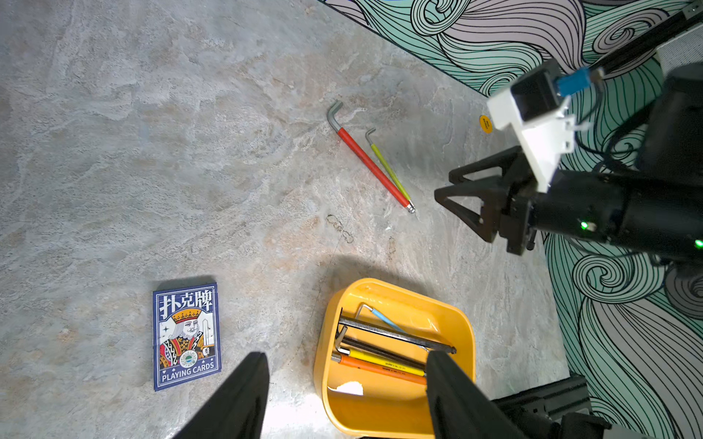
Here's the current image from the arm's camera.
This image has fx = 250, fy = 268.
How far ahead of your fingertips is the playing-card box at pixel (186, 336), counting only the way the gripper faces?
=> 119 mm forward.
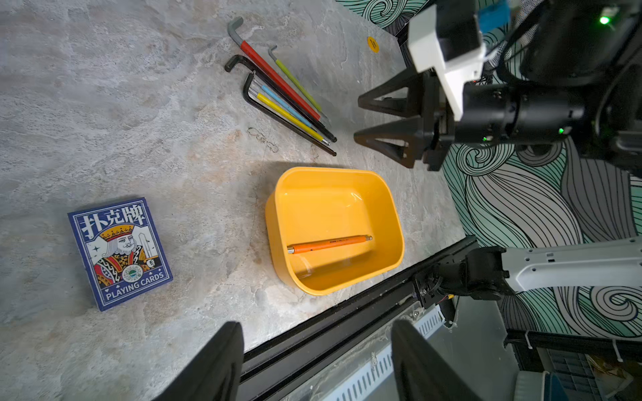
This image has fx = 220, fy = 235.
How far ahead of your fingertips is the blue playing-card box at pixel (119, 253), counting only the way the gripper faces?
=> 112 mm forward.
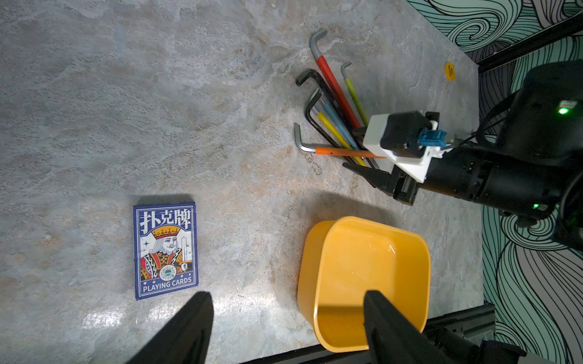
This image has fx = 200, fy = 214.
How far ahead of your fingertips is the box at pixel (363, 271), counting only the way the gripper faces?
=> 200 mm forward.
